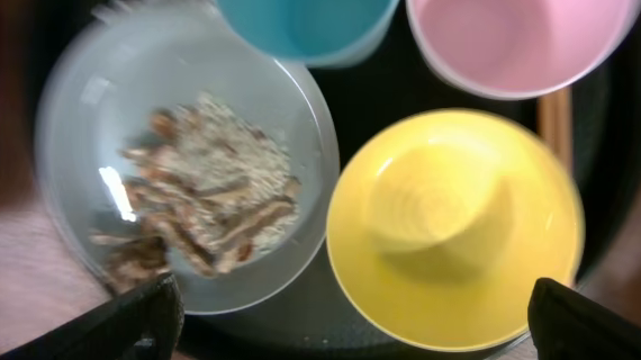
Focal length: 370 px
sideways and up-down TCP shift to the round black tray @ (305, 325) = Left: 0.033 m; down: 0.131 m.
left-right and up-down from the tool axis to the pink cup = Right: 0.092 m; up: 0.058 m.
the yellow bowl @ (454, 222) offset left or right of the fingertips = Right: 0.062 m.
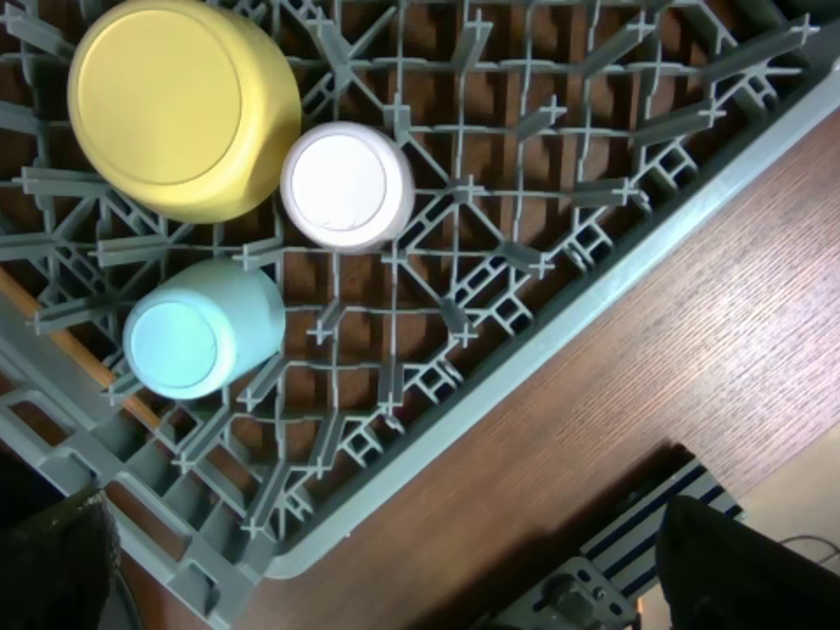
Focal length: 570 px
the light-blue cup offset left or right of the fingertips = Left: 0.089 m.
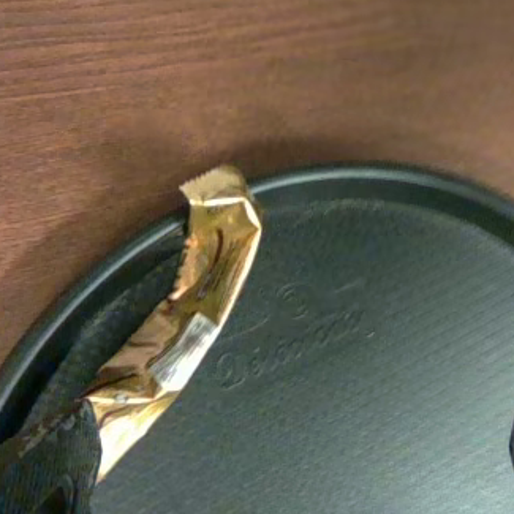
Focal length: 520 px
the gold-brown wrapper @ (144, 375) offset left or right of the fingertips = Left: 0.062 m.
